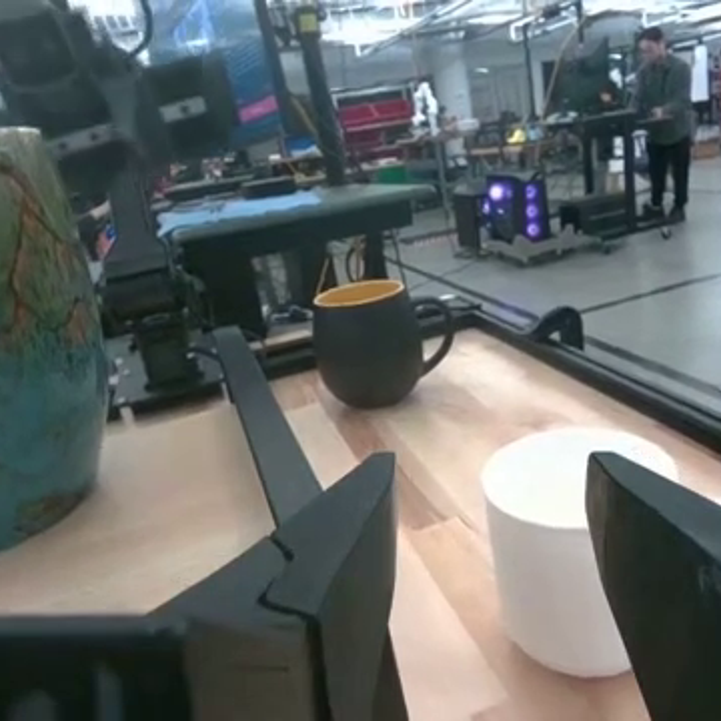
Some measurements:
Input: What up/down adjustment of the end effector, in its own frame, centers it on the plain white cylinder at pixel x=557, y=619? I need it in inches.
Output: Down by 6.1 inches
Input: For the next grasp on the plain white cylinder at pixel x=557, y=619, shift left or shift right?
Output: Right
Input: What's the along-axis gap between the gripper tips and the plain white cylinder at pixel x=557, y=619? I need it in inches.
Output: About 5.4 inches
